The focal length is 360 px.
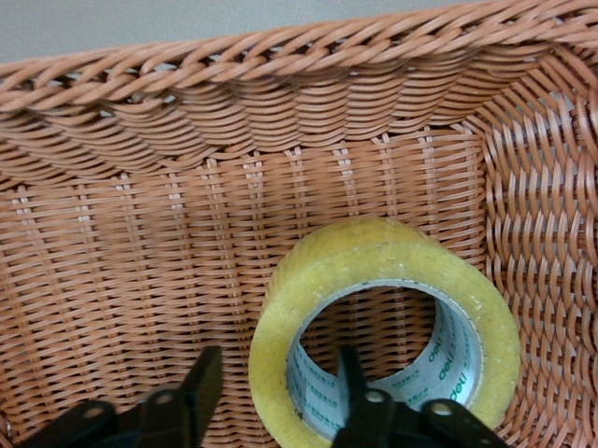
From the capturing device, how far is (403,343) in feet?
0.658

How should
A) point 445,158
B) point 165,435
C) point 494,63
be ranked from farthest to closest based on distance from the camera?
point 445,158 > point 494,63 > point 165,435

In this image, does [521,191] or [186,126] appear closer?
[186,126]

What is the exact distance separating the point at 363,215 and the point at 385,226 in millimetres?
26

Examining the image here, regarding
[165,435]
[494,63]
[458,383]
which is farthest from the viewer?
[458,383]

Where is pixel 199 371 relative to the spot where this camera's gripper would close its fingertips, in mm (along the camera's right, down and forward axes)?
(-28, -9, -29)

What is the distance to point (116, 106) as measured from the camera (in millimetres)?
126

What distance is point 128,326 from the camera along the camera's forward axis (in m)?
0.192

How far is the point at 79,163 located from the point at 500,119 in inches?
7.62

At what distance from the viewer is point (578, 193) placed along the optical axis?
0.486 feet

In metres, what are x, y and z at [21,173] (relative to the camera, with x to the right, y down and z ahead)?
(-0.125, -0.025, 0.160)

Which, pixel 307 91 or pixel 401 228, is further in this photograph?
pixel 401 228

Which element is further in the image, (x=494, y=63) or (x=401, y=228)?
(x=401, y=228)

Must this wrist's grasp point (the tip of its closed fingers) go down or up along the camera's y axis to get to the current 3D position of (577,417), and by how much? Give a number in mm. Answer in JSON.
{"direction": "down", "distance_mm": 28}

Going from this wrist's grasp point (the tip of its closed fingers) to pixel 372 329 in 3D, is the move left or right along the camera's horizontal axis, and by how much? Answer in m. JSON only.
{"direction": "right", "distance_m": 0.049}

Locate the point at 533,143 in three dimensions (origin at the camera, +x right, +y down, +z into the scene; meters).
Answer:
(0.104, -0.038, 0.161)

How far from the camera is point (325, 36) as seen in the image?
0.387 feet

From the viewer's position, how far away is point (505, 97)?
0.513ft

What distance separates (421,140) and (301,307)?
10.5 cm

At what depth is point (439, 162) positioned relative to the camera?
183mm

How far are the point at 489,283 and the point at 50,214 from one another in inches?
7.94

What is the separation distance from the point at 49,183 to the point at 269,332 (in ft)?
0.423

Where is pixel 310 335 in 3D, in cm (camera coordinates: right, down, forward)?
(0.5, 5.9, 19.7)

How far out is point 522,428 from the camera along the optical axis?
19.9cm

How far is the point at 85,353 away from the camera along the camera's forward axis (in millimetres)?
193

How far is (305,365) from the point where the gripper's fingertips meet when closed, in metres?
0.028
